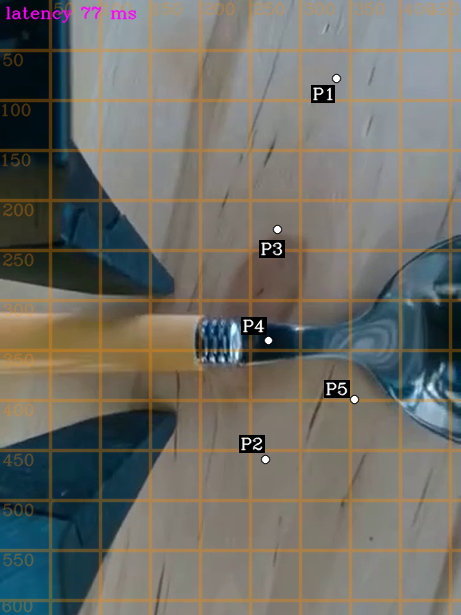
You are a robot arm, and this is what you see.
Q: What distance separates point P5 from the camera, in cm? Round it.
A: 9 cm
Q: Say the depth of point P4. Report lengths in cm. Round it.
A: 9 cm
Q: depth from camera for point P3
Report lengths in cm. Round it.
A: 10 cm
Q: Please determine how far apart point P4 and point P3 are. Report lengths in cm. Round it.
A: 3 cm
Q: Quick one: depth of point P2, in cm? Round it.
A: 9 cm
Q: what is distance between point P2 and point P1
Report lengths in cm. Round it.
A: 9 cm
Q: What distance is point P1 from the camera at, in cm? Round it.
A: 9 cm
